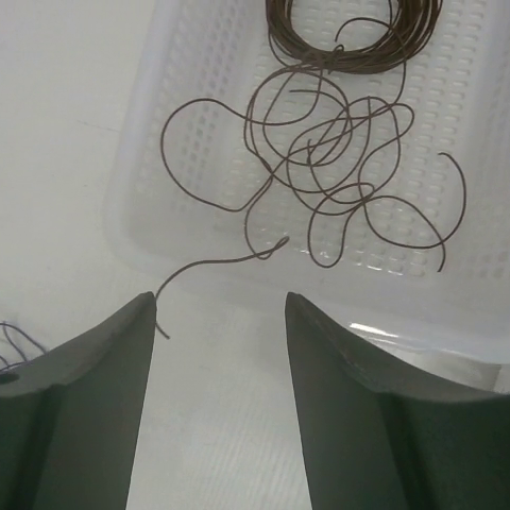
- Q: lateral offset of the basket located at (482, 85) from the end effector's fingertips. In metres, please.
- right: 0.201 m
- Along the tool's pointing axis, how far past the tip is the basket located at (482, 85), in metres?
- 0.222 m
